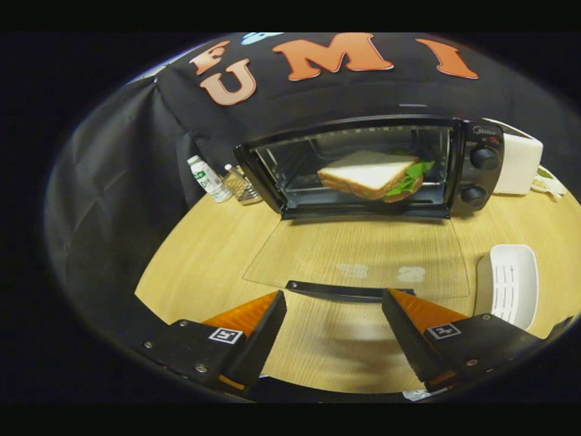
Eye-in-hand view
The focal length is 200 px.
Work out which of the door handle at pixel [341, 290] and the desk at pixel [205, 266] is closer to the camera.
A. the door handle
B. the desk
A. the door handle
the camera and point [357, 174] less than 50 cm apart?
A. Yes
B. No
A. Yes
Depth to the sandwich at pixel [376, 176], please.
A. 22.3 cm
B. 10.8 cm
A. 22.3 cm
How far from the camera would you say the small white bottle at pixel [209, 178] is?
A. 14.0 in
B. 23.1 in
B. 23.1 in
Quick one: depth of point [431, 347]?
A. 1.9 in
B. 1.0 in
A. 1.9 in
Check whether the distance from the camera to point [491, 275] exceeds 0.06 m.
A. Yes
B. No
A. Yes
